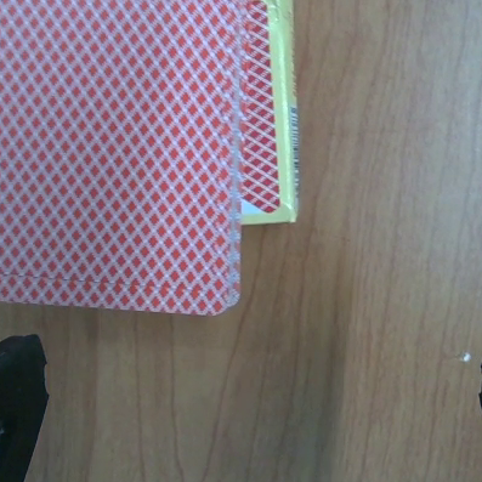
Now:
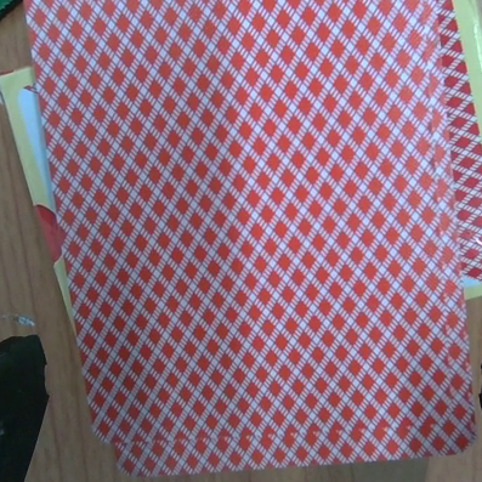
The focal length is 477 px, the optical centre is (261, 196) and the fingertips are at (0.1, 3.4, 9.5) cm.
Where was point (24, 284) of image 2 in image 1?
out of view
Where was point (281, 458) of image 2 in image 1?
[95, 300]
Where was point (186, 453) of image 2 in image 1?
[31, 287]
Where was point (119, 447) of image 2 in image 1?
out of view
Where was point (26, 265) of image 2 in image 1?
out of view
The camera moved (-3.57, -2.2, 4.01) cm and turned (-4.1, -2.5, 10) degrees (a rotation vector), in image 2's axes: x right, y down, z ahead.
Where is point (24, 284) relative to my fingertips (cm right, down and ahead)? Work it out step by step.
Match in image 1: out of view, so can't triangulate
Estimated depth ≈ 11.9 cm
Right of the camera = (x − centre x) × depth / focal length = (24 − 261) × 11.9 / 477 = -5.9 cm
Down from the camera = (y − centre y) × depth / focal length = (284 − 196) × 11.9 / 477 = 2.2 cm
From the fingertips = (right, down, depth) − fingertips = (-5.9, 2.2, 11.9) − (0.1, 3.4, 9.5) = (-6.0, -1.2, 2.4) cm
Between the fingers? no
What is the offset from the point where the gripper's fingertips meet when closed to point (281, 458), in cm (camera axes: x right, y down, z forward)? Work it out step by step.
Match in image 1: (95, 300)
Lens distortion: small
Corrected for the turn = (95, 300) rotated by (4.1, 2.5, -10) degrees = (137, 288)
Shift in y = 288 − 458 = -170 px
Pixels from centre = 288 − 196 = 92 px
Depth = (focal length × move down − pixels from centre × move ahead) / shift = (477 × (-2.2) − 92 × 4.01) / (-170) = (-1049.4 − 368.92) / (-170) = -1418.32 / (-170) = 8.3 cm
Right of the camera = (x − centre x) × depth / focal length = (281 − 261) × 8.3 / 477 = 0.3 cm
Down from the camera = (y − centre y) × depth / focal length = (458 − 196) × 8.3 / 477 = 4.6 cm
From the fingertips = (right, down, depth) − fingertips = (0.3, 4.6, 8.3) − (0.1, 3.4, 9.5) = (0.2, 1.2, -1.2) cm
Between the fingers? yes
